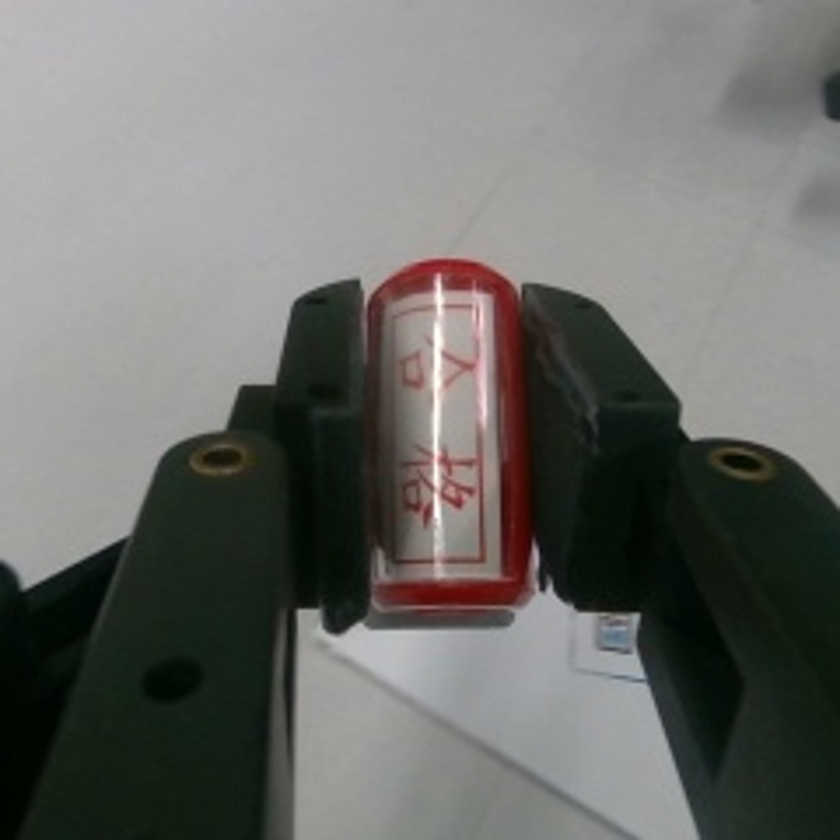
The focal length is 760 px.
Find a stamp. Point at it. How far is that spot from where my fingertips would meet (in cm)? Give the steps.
Where the fingertips would meet: at (422, 387), depth ≈ 10.8 cm
Stamp: at (446, 435), depth ≈ 10.1 cm
Forward = object depth - fingertip depth = 10.1 - 10.8 = -0.7 cm
Right of the fingertips ≈ 0.3 cm
Down from the fingertips ≈ 0.7 cm
Total distance = √(forward² + right² + down²) = √((-0.7)² + 0.3² + 0.7²) = 1.0 cm
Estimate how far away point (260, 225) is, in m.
0.28
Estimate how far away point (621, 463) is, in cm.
8.4
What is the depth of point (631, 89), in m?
0.32
